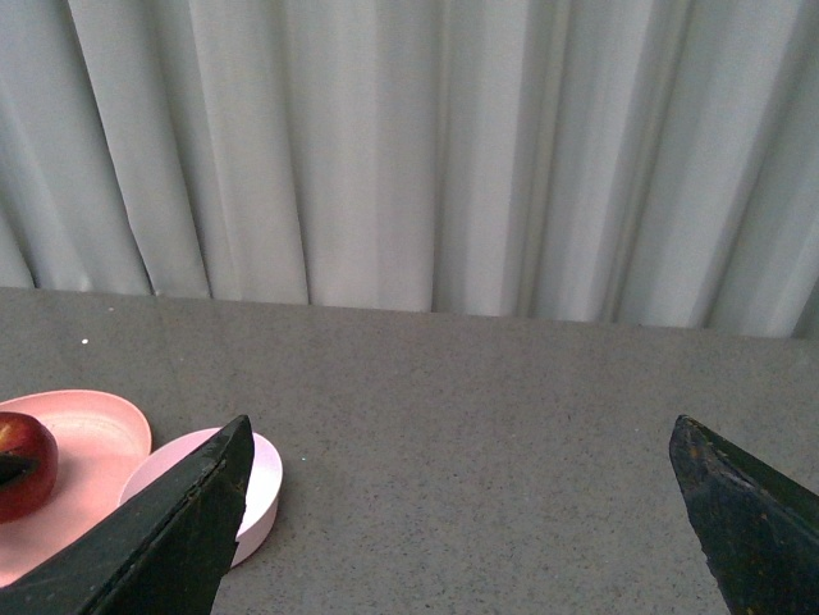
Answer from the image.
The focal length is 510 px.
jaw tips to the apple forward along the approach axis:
8.8 inches
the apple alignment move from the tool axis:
12.5 inches left / 8.8 inches down
